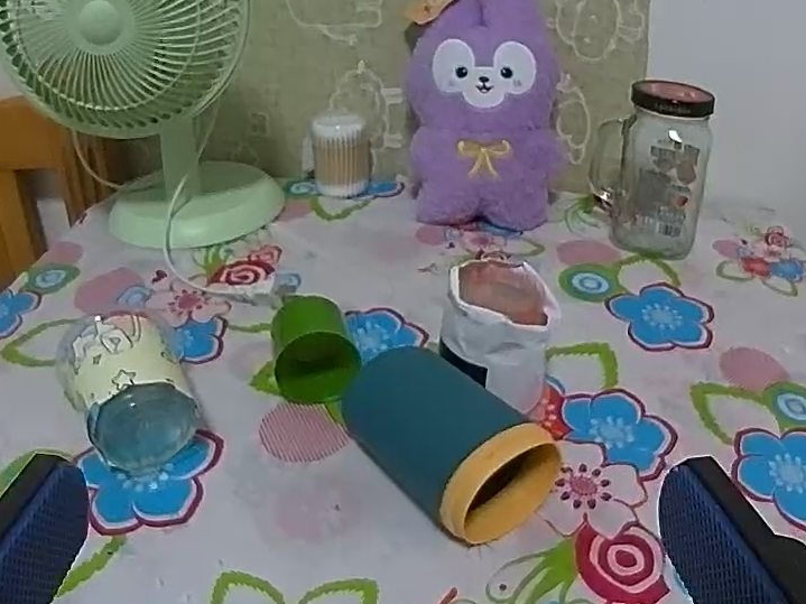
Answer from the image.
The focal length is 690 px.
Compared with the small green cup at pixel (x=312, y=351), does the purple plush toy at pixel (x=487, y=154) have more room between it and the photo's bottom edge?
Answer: Yes.
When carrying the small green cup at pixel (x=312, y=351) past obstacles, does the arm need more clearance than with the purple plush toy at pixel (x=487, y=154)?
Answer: No.
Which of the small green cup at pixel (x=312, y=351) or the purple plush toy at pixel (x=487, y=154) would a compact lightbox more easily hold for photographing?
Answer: The small green cup.
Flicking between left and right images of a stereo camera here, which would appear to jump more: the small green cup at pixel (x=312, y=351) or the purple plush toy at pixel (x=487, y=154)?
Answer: The small green cup.
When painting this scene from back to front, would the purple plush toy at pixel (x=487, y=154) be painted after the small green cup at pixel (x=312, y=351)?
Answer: No.
